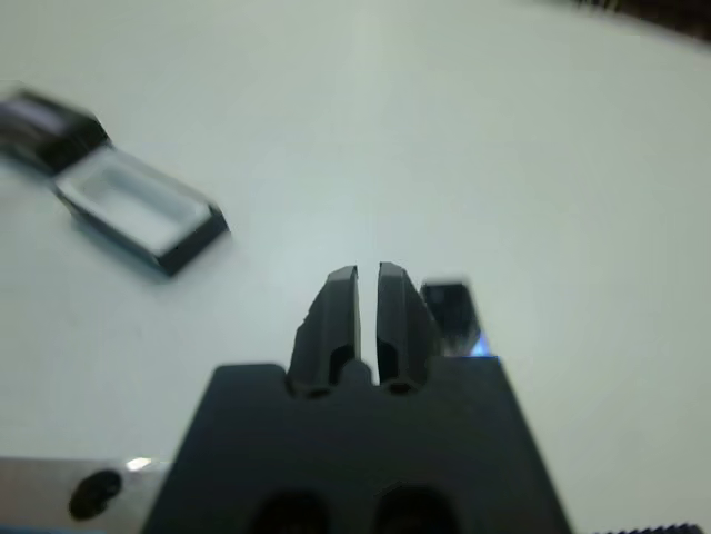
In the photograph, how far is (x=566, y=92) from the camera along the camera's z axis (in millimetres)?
318

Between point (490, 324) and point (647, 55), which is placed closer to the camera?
point (490, 324)

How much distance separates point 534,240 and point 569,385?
0.10 meters

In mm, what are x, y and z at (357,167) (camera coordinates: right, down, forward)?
(-7, -91, 254)

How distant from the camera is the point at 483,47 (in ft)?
1.20

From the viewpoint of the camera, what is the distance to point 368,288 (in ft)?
0.64

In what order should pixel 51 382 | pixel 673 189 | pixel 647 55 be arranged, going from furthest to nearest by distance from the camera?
pixel 647 55, pixel 673 189, pixel 51 382

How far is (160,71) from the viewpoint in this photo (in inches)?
13.09

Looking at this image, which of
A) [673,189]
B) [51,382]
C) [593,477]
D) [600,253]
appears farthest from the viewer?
[673,189]

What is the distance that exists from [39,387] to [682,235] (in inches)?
15.58

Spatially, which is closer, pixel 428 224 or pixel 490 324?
pixel 490 324

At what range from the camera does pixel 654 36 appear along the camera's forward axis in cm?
40.1

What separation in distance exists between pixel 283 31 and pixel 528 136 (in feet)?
1.02

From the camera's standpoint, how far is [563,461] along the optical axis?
14.6 cm

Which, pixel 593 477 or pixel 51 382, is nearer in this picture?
pixel 593 477

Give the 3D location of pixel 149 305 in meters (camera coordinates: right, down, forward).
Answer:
(-0.124, 0.011, 0.188)

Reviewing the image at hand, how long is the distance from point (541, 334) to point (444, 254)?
2.81 inches

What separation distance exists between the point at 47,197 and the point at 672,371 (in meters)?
0.41

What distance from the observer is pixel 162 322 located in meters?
0.18

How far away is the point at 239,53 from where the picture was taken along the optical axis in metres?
0.35

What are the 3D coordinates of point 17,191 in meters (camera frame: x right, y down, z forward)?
(-0.263, -0.070, 0.239)

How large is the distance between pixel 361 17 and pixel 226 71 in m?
0.20

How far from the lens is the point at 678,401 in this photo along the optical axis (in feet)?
0.53
